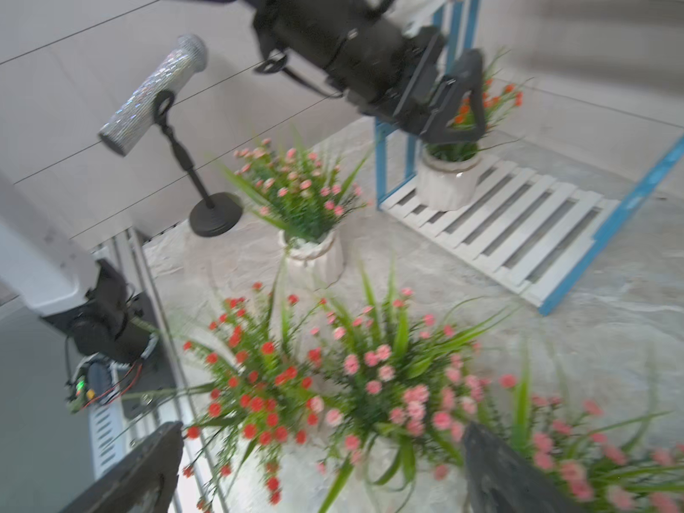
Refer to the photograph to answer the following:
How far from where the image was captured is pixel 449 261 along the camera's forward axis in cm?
45.0

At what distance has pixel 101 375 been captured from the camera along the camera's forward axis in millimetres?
393

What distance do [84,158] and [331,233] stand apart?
0.508m

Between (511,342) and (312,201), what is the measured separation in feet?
0.960

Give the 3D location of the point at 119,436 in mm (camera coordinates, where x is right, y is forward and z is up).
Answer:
(-293, 346, -221)

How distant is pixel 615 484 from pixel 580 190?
44.0 centimetres

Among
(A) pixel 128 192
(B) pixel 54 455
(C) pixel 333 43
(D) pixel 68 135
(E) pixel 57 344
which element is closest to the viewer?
(C) pixel 333 43

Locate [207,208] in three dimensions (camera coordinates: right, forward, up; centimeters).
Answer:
(-28.6, 59.3, 9.3)

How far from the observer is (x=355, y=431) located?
20.9 cm

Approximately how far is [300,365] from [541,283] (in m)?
0.348

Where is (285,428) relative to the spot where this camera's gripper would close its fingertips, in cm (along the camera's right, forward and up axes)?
(-3.7, 11.9, -6.7)

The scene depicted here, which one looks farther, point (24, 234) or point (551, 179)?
point (551, 179)

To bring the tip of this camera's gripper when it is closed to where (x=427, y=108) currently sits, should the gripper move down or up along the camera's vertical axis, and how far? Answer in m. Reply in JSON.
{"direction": "up", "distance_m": 0.171}

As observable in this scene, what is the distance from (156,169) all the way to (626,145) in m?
0.850

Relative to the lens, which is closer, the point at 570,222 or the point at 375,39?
the point at 375,39

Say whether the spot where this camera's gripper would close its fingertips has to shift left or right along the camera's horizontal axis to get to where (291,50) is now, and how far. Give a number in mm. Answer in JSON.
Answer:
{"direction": "left", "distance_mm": 35}

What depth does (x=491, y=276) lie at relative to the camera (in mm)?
416

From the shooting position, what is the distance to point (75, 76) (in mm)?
467

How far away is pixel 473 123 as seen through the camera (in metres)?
0.275

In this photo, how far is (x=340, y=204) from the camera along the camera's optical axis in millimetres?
354

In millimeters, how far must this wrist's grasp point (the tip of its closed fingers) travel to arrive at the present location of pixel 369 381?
136

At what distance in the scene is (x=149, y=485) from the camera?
70 mm

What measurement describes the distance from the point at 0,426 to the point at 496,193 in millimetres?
843

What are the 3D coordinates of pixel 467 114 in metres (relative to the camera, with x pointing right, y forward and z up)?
(0.113, 0.277, 0.119)

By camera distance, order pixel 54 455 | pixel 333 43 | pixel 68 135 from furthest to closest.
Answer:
pixel 68 135
pixel 54 455
pixel 333 43

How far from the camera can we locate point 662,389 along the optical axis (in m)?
0.319

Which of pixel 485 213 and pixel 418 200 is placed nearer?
pixel 485 213
